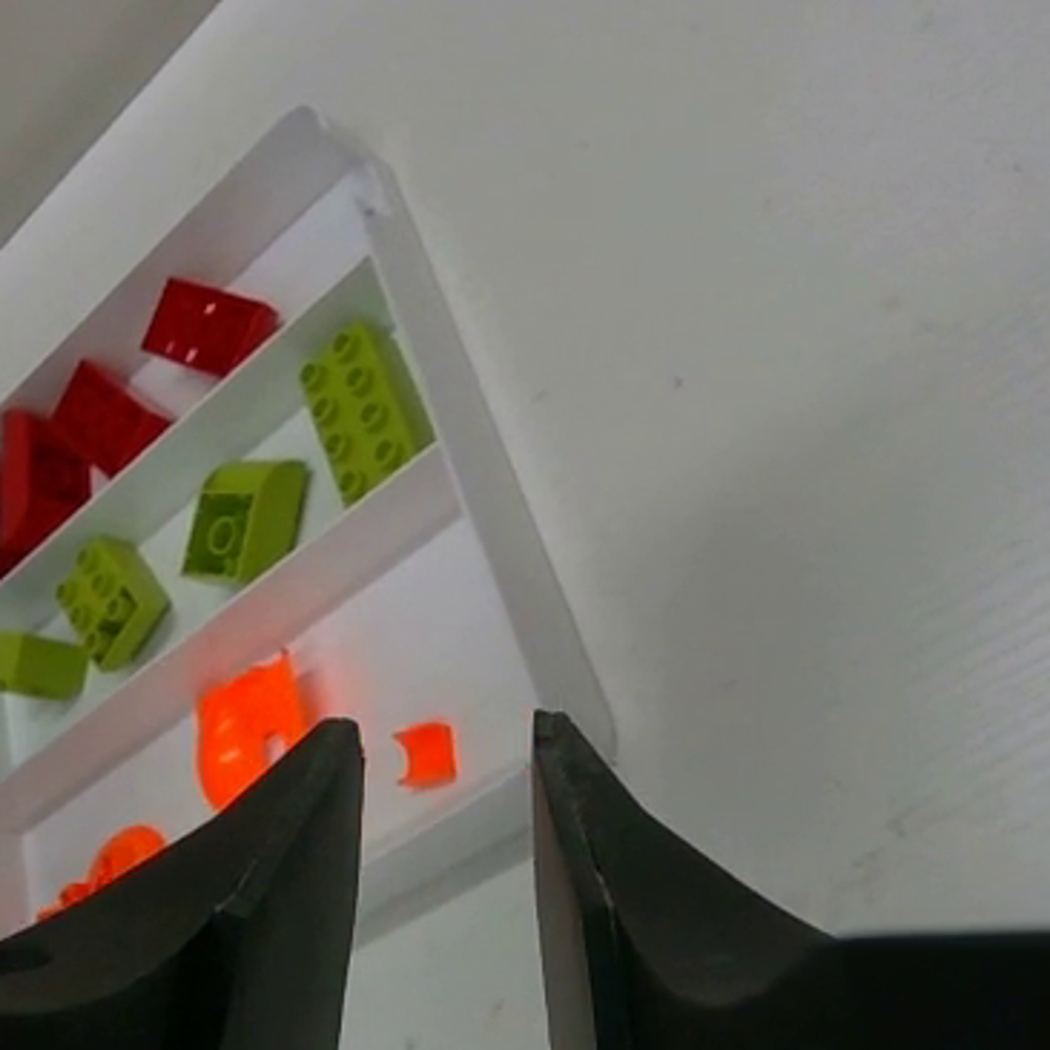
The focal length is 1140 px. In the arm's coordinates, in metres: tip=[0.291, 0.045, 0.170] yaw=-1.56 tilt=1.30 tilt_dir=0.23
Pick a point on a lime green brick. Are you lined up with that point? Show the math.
Lime green brick: pixel (360, 397)
Going straight down, the gripper lands at: (864, 850)
Offset right in the image: about -0.134 m
Offset up in the image: about 0.152 m
Image right, in the arm's axes = (cos(yaw), sin(yaw)) = (cos(-1.56), sin(-1.56)) = (0.011, -1.000)
Image up, in the arm's axes = (-sin(yaw), cos(yaw)) = (1.000, 0.011)
Move = offset right * image right + offset up * image up = -0.134 * (0.011, -1.000) + 0.152 * (1.000, 0.011) = (0.151, 0.136) m
Target = tip + move = (0.291, 0.045) + (0.151, 0.136) = (0.442, 0.181) m
Length of the move = sqrt(0.151^2 + 0.136^2) = 0.203 m
Lined up (within 0.02 m)? 0.203 >= 0.02, so no
